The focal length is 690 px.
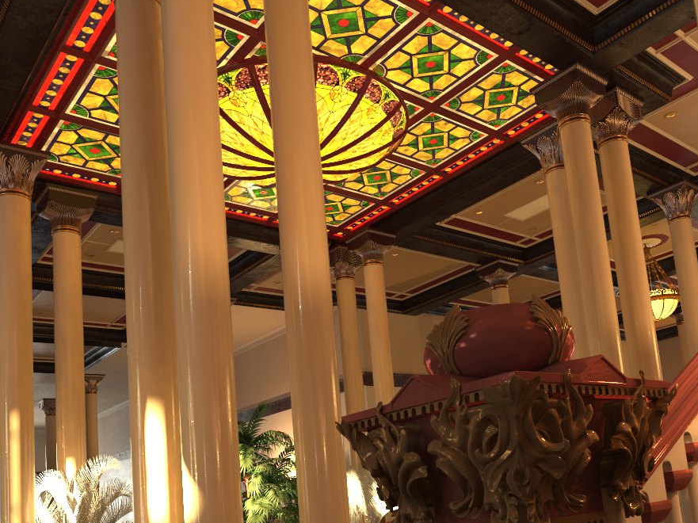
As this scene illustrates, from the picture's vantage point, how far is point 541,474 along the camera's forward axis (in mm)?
1033

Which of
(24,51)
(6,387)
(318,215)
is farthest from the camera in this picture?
(6,387)

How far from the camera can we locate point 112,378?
23.7m

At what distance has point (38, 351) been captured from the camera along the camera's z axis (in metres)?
19.1

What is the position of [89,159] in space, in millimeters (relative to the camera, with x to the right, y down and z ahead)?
(-3464, -1295, 9994)

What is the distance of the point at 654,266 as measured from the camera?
14.8m

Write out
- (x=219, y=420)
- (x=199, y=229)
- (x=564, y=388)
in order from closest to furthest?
(x=564, y=388)
(x=219, y=420)
(x=199, y=229)

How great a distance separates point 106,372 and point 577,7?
19267 mm

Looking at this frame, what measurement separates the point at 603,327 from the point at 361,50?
4079 millimetres

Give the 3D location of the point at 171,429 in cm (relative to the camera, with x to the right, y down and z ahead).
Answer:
(-124, 118, 487)

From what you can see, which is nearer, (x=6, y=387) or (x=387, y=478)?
(x=387, y=478)

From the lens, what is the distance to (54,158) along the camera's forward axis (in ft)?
32.5

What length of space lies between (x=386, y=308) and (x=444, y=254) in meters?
2.29

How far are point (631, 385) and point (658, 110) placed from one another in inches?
381

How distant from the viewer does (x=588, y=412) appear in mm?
1084

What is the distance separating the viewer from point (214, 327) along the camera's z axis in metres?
4.41

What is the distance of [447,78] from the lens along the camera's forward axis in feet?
28.8

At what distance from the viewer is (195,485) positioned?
13.3ft

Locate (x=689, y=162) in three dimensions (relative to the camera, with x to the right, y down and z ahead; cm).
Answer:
(557, -164, 1140)

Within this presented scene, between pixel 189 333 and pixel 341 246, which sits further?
pixel 341 246

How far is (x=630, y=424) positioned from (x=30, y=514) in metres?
8.10

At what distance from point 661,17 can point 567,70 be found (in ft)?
3.53

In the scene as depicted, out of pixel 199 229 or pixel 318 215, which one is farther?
pixel 318 215
